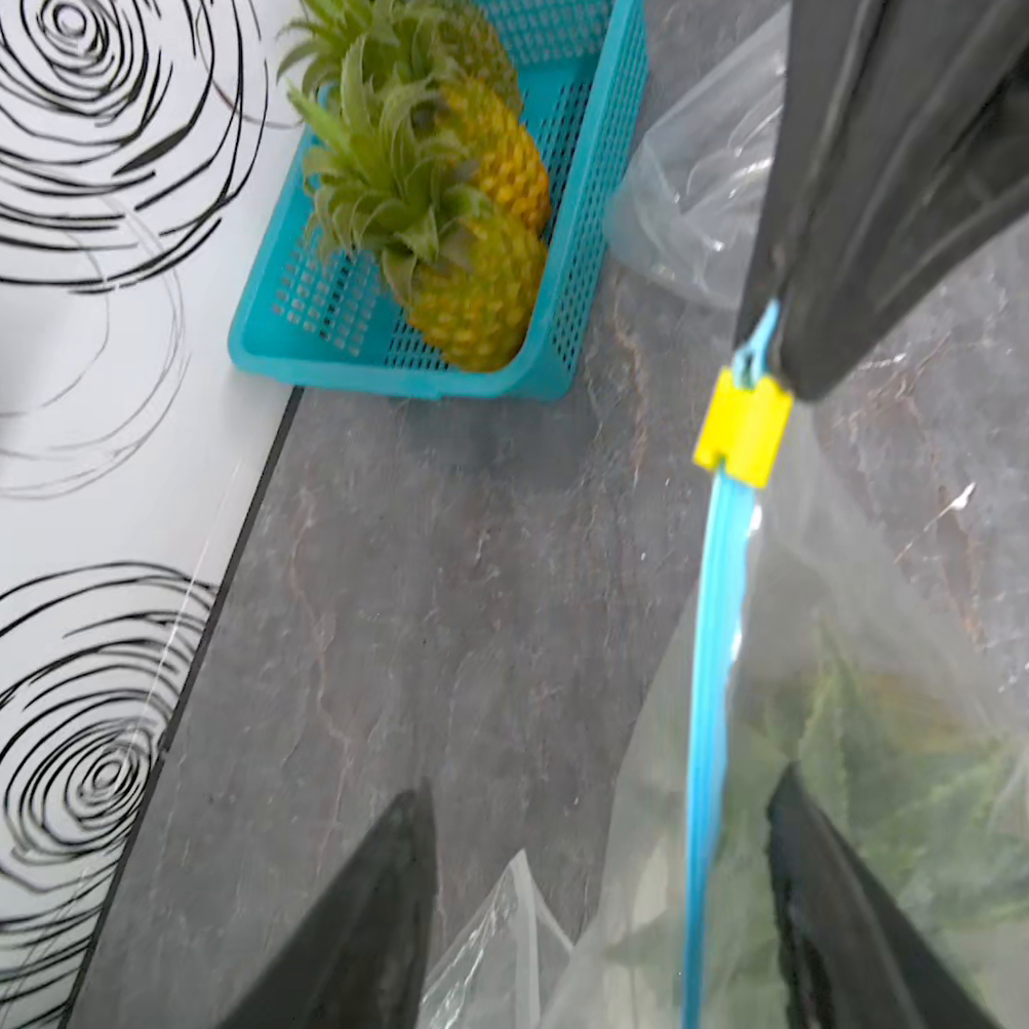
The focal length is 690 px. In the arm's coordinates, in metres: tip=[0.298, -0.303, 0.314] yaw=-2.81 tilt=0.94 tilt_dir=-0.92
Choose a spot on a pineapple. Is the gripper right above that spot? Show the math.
Pineapple: pixel (456, 249)
Going straight down, the gripper lands at: (826, 762)
Gap right in the image ≈ -0.150 m
Gap up in the image ≈ 0.242 m
Image right, in the arm's axes = (cos(yaw), sin(yaw)) = (cos(-2.81), sin(-2.81)) = (-0.946, -0.326)
Image up, in the arm's axes = (-sin(yaw), cos(yaw)) = (0.326, -0.946)
Move = gap right × image right + gap up × image up = -0.150 × (-0.946, -0.326) + 0.242 × (0.326, -0.946) = (0.221, -0.180) m
New position = tip + move = (0.298, -0.303) + (0.221, -0.180) = (0.519, -0.483) m
Length of the move = √(0.221² + (-0.180)²) = 0.285 m
Lined up (within 0.02 m)? 0.285 ≥ 0.02, so no
